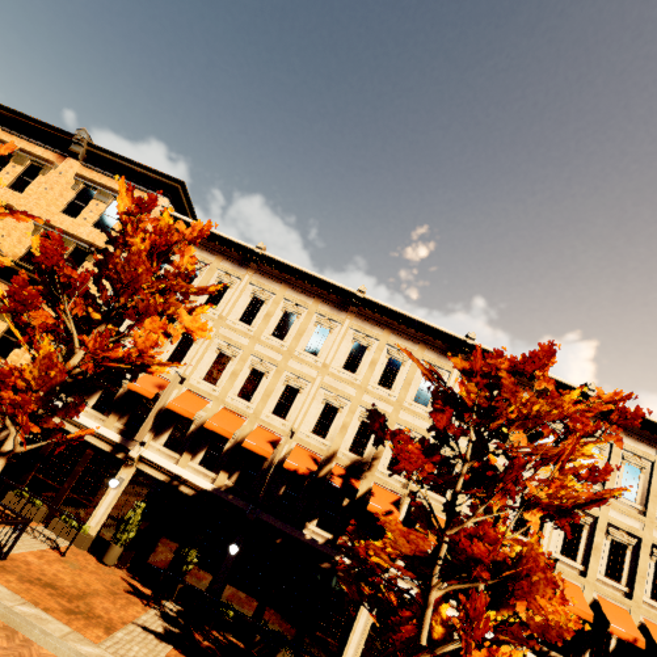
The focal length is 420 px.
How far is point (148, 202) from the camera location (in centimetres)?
1006

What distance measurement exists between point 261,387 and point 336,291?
532 centimetres

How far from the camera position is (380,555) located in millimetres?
9261

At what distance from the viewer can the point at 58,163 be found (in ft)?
67.6

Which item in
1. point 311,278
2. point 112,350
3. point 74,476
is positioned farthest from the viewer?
point 311,278

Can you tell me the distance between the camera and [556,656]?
14055mm

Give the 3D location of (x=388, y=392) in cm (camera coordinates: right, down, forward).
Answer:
(245, 268, 1739)

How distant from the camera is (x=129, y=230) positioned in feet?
38.7

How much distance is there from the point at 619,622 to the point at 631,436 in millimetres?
6768

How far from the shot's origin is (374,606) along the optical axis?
9.30m

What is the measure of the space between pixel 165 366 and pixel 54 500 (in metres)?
7.81

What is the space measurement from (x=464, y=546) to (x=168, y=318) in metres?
9.77

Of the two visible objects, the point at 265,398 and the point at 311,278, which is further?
the point at 311,278

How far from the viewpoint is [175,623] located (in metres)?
11.8

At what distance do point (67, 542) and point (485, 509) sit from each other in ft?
45.1

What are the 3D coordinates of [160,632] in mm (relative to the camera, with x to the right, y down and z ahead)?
(-4503, 8148, 10714)

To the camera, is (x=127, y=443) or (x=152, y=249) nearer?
(x=152, y=249)

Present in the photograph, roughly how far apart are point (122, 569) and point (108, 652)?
6512 millimetres

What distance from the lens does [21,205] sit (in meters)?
19.5

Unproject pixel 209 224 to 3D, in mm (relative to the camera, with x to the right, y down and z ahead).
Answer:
(-3205, -2744, 11150)

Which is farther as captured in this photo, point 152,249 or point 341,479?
point 341,479

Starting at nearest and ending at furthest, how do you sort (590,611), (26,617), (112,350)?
1. (26,617)
2. (112,350)
3. (590,611)

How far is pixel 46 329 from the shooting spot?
35.2 feet
